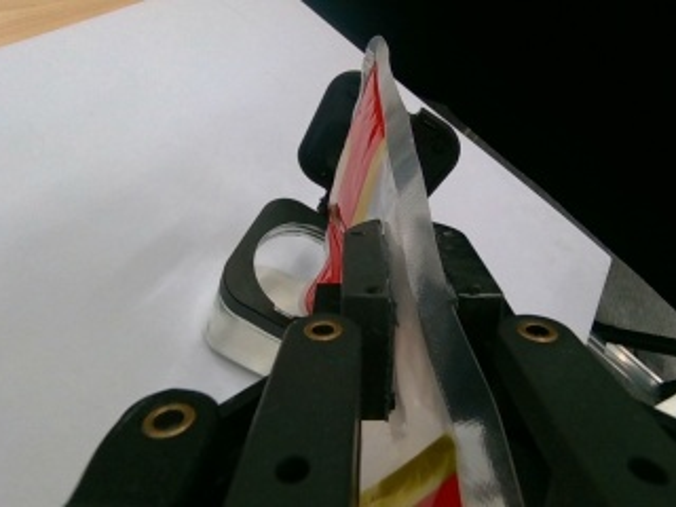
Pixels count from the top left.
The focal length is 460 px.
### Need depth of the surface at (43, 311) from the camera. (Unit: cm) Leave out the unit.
26.5

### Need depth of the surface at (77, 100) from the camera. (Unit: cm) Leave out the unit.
33.8

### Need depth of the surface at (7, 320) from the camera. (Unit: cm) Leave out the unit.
25.6

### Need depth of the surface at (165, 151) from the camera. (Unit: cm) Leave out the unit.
34.5

